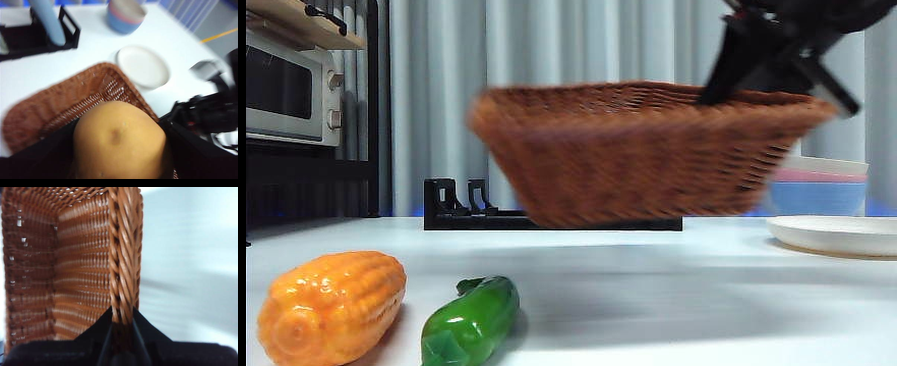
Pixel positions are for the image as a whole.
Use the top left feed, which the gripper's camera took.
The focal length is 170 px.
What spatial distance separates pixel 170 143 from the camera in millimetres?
116

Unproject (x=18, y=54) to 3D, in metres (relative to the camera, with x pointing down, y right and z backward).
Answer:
(-0.095, -0.277, -0.457)

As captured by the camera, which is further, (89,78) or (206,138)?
(89,78)

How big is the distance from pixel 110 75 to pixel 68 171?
298mm

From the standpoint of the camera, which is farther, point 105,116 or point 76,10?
point 76,10

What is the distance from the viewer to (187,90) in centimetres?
64.8

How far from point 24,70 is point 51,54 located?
0.10 meters

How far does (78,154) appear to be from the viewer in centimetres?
9.5

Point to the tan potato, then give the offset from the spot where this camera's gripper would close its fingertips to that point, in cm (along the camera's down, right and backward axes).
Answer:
[119, 139], offset (-0.1, -0.1, 4.4)

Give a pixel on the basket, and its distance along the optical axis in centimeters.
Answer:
(48, 108), 31.7 centimeters

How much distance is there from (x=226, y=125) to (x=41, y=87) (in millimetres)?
410

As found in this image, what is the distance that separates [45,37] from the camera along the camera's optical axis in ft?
1.68

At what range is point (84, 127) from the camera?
0.10 m

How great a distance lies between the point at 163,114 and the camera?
535mm

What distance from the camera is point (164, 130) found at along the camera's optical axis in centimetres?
12.8

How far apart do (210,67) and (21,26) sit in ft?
1.73

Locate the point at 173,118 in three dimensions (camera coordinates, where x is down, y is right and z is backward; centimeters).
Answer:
(4.4, 7.9, -26.2)

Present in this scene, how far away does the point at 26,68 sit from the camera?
1.494ft

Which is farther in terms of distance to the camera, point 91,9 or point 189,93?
point 91,9
